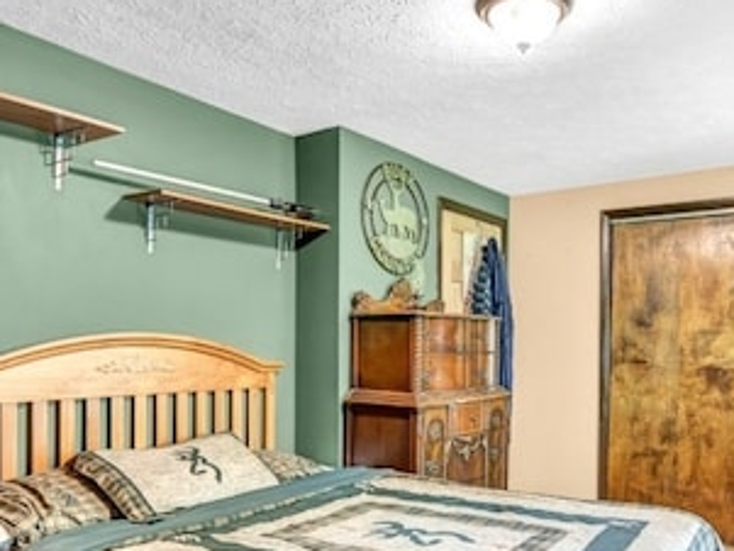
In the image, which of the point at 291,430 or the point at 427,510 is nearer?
the point at 427,510

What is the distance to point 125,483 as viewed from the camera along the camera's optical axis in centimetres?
234

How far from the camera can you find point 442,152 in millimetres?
3972

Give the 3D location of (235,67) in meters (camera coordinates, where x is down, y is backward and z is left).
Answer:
(-0.81, -2.88, 0.50)

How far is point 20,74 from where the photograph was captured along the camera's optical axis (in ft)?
8.87

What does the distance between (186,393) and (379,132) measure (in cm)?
168

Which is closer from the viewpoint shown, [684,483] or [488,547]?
[488,547]

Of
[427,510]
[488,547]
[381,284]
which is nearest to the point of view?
[488,547]

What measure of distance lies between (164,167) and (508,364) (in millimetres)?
2458

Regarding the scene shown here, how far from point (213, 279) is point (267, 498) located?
1218 millimetres

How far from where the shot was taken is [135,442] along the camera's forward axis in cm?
281

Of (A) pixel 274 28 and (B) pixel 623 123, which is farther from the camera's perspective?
(B) pixel 623 123

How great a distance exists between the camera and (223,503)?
7.92 feet

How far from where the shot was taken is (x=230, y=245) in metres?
3.39

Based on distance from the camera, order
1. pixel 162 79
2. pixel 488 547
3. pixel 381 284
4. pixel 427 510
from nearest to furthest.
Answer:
1. pixel 488 547
2. pixel 427 510
3. pixel 162 79
4. pixel 381 284

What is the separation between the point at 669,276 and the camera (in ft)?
13.7

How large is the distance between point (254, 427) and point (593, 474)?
2.46 m

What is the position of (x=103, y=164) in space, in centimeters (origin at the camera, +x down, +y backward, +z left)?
(-42, -291, 104)

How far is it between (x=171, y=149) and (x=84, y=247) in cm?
62

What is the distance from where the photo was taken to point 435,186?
14.0ft

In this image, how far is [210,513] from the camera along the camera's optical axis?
2274 mm

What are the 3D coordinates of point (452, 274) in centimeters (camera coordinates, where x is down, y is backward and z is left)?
(1, -442, -59)

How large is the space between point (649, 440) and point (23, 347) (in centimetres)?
361
